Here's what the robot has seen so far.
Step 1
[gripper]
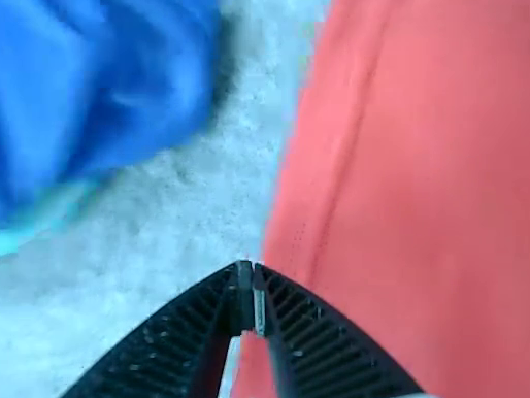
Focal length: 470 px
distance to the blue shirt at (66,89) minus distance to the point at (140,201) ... -46 mm
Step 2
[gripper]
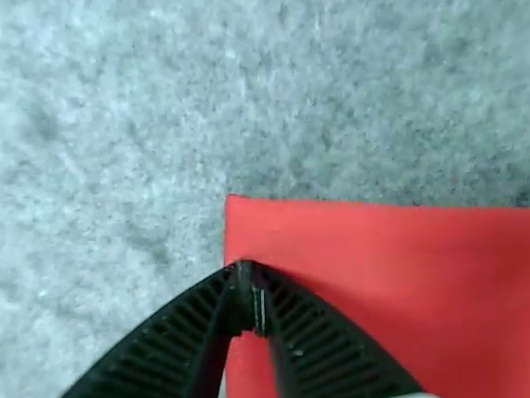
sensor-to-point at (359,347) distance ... 94 mm
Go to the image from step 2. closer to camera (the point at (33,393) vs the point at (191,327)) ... the point at (191,327)
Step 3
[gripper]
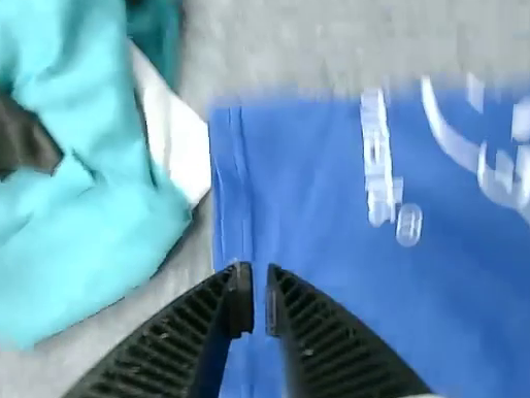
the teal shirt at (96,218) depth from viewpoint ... 233 mm
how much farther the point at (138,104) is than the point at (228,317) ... 125 mm
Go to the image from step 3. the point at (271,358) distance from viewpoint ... 234 mm
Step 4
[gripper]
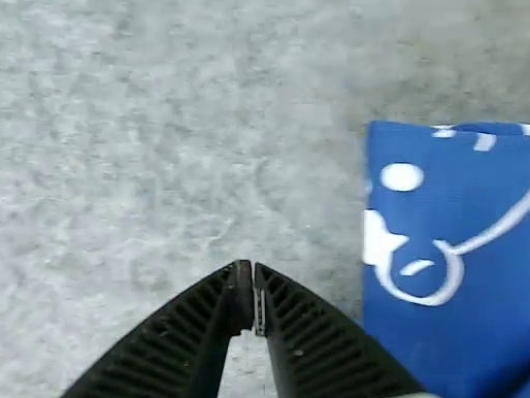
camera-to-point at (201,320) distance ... 107 mm
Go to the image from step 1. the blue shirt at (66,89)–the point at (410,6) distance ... 101 mm
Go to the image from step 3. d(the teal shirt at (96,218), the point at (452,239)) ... 178 mm
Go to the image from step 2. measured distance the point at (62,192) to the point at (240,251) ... 59 mm
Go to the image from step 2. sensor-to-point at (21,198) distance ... 148 mm
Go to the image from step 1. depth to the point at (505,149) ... 144 mm
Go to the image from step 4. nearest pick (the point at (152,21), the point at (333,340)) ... the point at (333,340)
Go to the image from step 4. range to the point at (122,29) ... 166 mm
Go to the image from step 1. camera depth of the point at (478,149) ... 145 mm
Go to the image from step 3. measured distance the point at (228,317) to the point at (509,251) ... 174 mm
